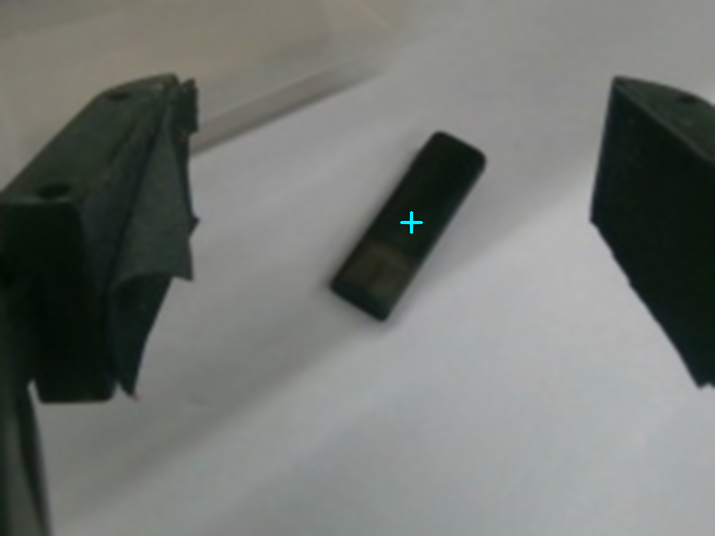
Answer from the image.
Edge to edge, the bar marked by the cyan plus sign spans 16mm.
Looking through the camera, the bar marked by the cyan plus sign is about 179mm away.
